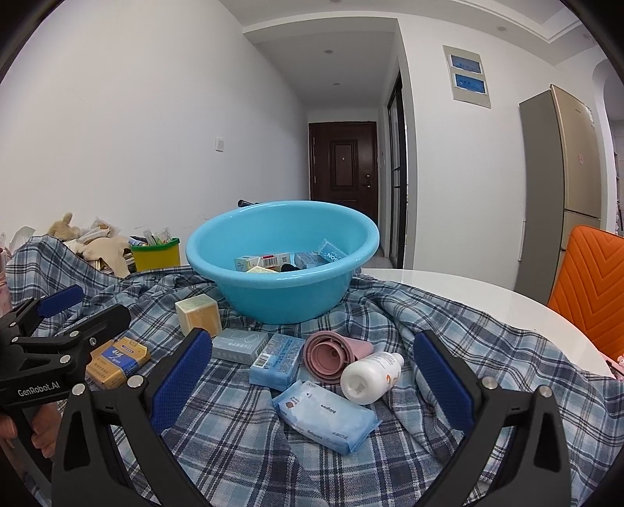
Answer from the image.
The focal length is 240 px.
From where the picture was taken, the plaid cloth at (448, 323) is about 27.7cm away.
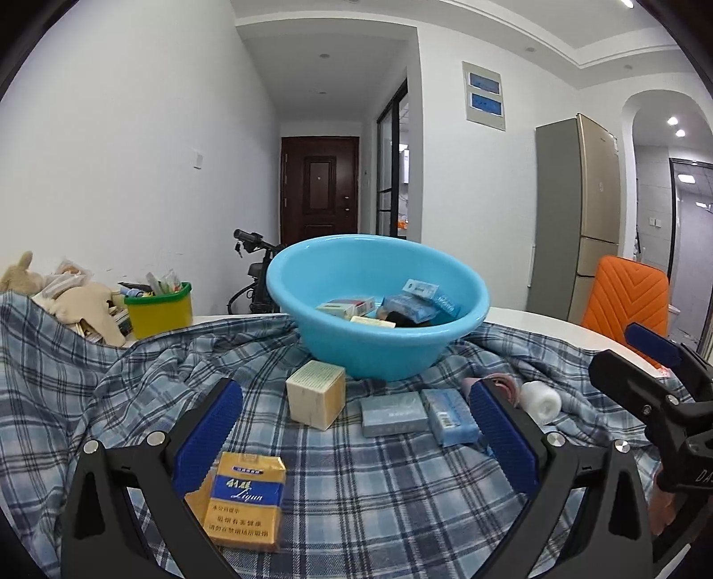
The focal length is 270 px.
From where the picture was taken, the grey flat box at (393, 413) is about 26.1cm away.
